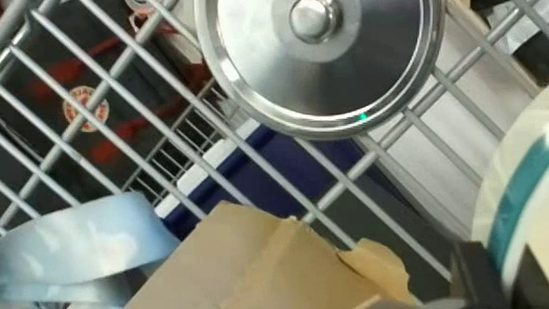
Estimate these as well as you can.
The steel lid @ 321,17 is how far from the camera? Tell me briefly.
Close to 10.7 inches.
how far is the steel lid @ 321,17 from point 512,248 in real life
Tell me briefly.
Best guess: 6.0 inches.
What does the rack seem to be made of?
It seems to be made of metal wire.
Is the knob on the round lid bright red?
No, the knob is silver.
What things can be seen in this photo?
There is a shiny round lid with a knob, a wire rack, a piece of brown cardboard or paper, a light blue curved strip, a dark blue object under the rack, and part of a white round item with a teal band.
